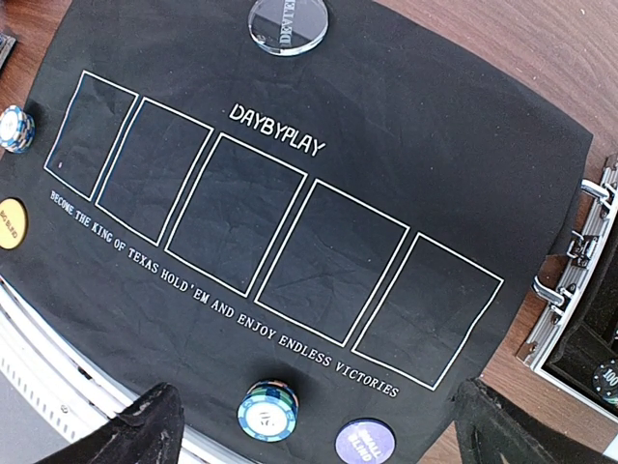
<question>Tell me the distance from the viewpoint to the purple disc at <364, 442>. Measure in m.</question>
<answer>In camera coordinates, the purple disc at <364, 442> has a depth of 0.219 m.</answer>
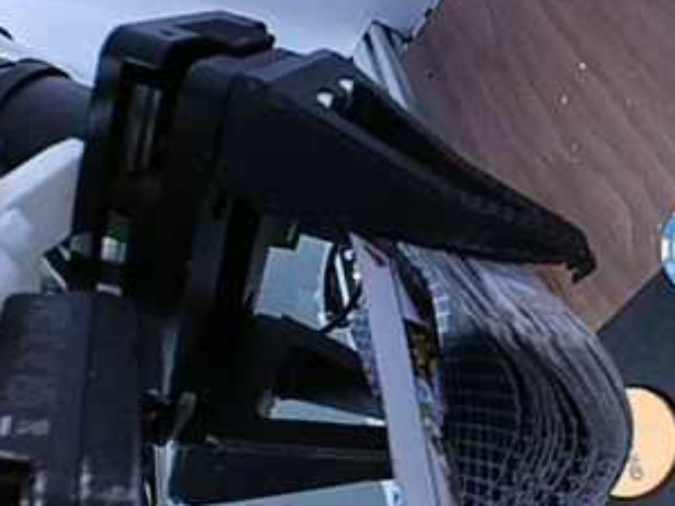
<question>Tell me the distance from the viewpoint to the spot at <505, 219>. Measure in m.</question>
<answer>In camera coordinates, the spot at <505, 219> has a depth of 0.147 m.</answer>
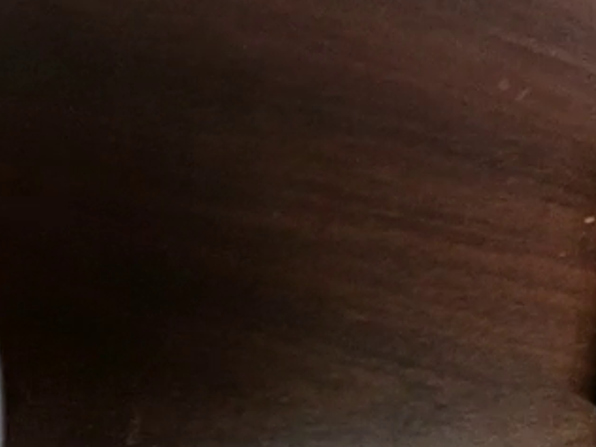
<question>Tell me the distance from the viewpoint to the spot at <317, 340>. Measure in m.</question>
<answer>In camera coordinates, the spot at <317, 340> has a depth of 0.144 m.</answer>
